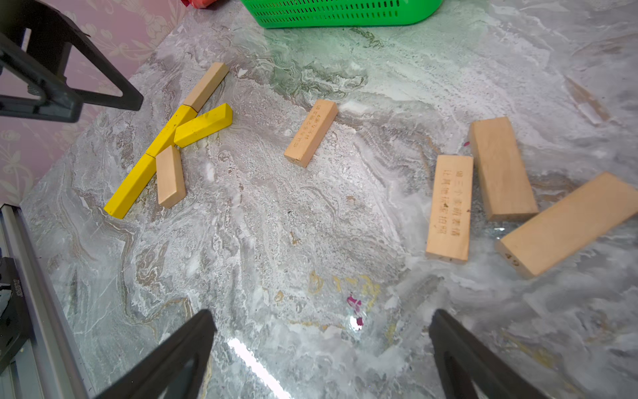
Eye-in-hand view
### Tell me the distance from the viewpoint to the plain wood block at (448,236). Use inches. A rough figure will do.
Roughly 6 in from the viewpoint.

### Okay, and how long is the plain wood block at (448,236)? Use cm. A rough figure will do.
It comes to about 8 cm.

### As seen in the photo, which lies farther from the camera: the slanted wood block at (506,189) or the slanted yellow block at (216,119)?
The slanted yellow block is further.

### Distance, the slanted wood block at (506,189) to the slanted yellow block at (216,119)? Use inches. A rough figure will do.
The distance is about 13 in.

